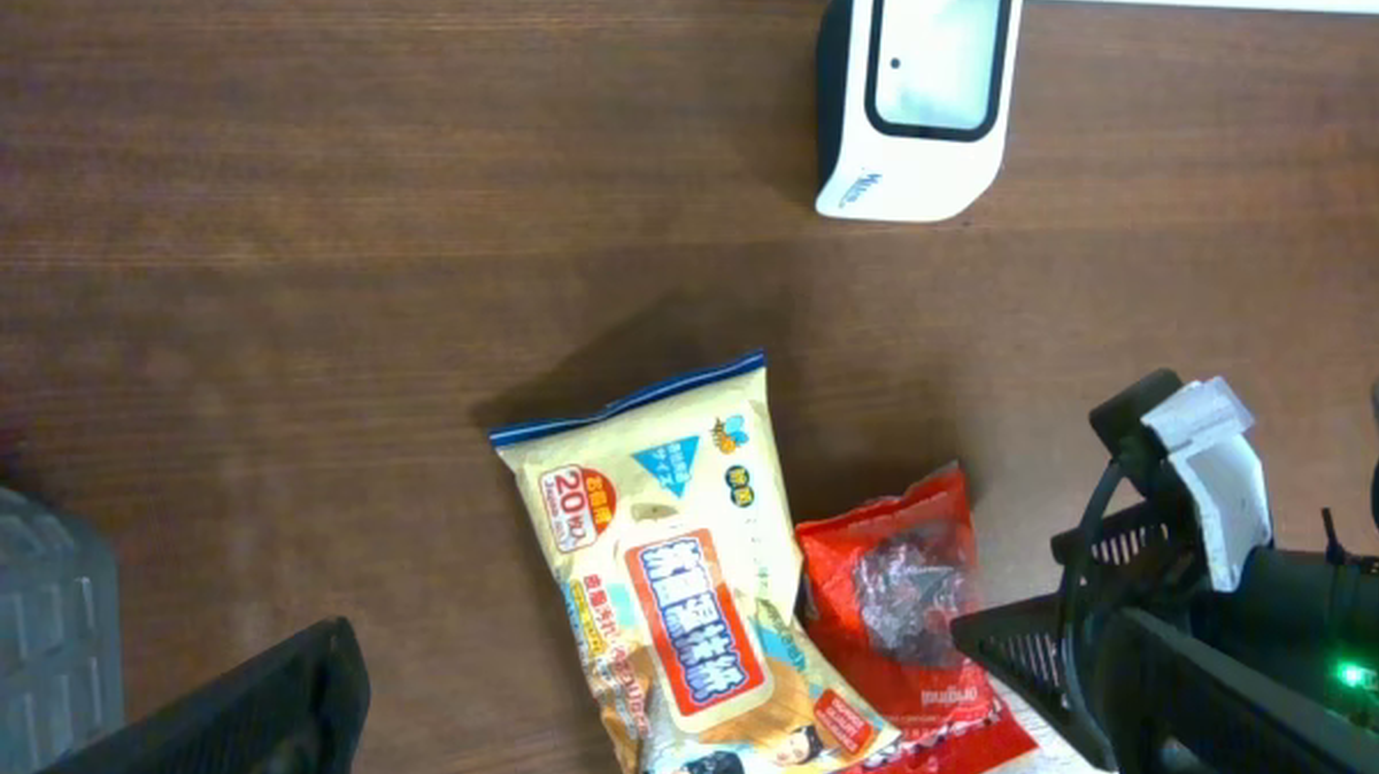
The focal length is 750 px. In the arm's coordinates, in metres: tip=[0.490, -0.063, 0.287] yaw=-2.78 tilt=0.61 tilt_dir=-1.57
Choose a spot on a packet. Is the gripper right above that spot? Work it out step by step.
Packet: at (738, 720)
Where the gripper would land: (598, 525)
Error right in the image: about 0.064 m
Error up in the image: about -0.087 m
Image right, in the arm's axes = (cos(yaw), sin(yaw)) = (cos(-2.78), sin(-2.78)) = (-0.935, -0.354)
Image up, in the arm's axes = (-sin(yaw), cos(yaw)) = (0.354, -0.935)
Move = error right * image right + error up * image up = 0.064 * (-0.935, -0.354) + (-0.087) * (0.354, -0.935) = (-0.091, 0.059) m
New position = tip + move = (0.490, -0.063) + (-0.091, 0.059) = (0.399, -0.004) m
Length of the move = sqrt((-0.091)^2 + 0.059^2) = 0.108 m
Lined up (within 0.02 m)? 0.108 >= 0.02, so no
